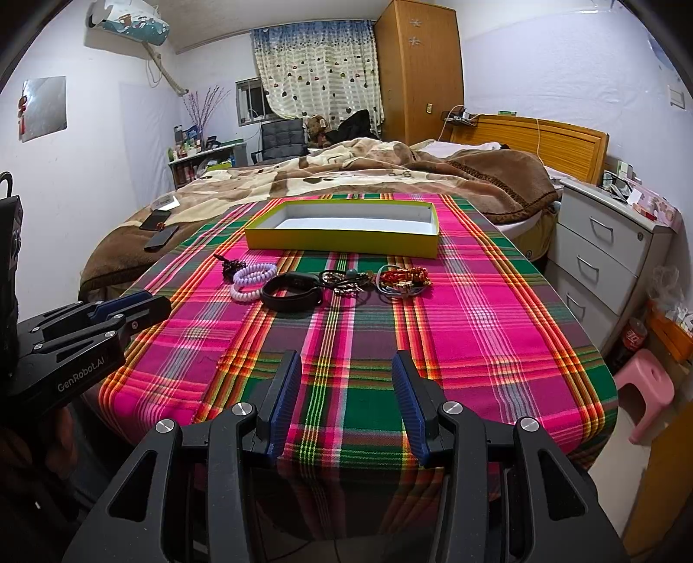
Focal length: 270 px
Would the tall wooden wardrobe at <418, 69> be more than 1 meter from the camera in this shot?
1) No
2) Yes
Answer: 2)
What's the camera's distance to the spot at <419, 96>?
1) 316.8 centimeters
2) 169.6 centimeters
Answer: 2)
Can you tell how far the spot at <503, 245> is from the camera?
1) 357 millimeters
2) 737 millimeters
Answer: 1)
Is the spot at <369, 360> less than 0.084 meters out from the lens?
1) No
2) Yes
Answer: 1)
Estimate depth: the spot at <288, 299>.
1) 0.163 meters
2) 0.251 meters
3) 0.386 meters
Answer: 2)
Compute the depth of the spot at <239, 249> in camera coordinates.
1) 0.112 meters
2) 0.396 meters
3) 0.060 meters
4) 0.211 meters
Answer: 2)
